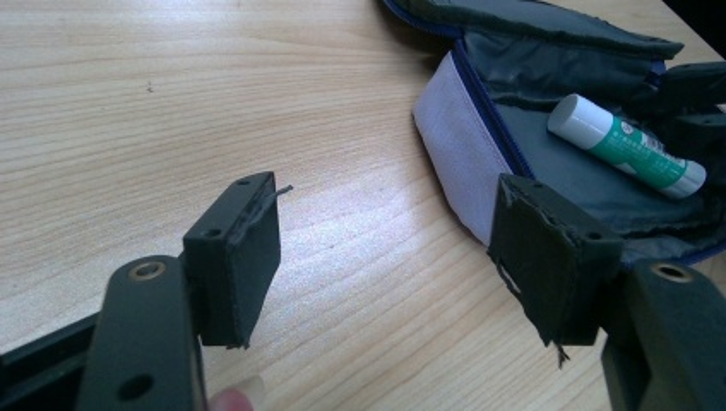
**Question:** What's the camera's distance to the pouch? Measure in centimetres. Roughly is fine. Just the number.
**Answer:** 17

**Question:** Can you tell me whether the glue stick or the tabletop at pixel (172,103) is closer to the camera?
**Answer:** tabletop

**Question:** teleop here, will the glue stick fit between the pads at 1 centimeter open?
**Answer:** nope

